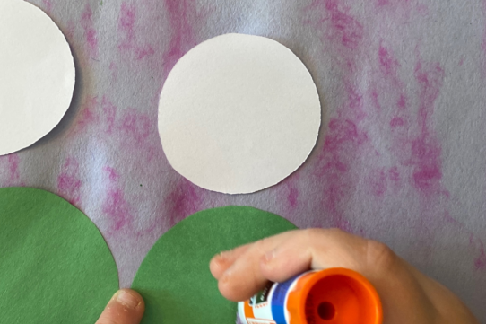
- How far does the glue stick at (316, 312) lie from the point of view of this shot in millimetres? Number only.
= 232
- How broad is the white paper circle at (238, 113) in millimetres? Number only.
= 53
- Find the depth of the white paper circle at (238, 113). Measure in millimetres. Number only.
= 303
